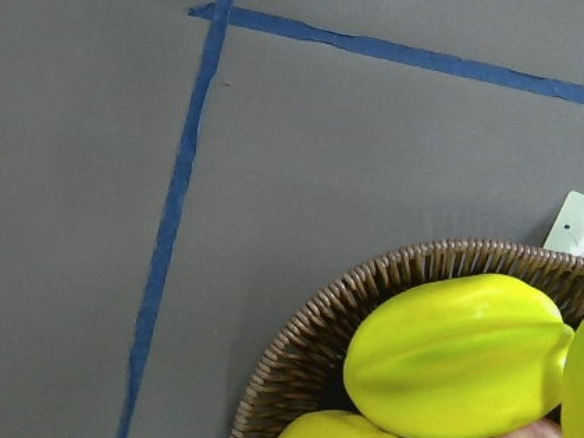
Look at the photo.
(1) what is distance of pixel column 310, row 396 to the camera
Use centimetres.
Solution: 32.7
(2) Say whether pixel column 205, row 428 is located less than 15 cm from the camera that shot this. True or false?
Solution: false
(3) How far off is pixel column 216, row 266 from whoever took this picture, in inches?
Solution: 13.5
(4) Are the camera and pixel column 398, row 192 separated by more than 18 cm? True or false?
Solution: true
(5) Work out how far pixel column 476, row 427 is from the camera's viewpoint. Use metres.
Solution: 0.280
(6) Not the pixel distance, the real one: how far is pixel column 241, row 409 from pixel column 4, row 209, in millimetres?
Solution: 163
